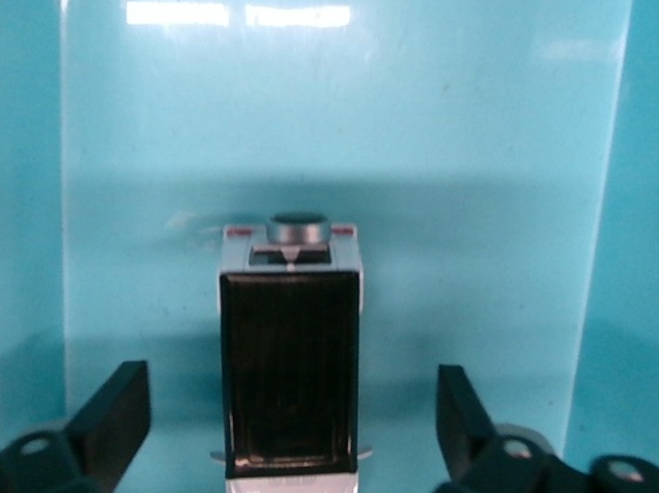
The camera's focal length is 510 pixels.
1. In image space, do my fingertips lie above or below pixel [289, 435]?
above
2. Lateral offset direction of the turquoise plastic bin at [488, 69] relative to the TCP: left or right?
right
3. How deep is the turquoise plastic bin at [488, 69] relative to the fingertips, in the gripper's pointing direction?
~53 millimetres
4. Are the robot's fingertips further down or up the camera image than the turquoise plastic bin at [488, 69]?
down
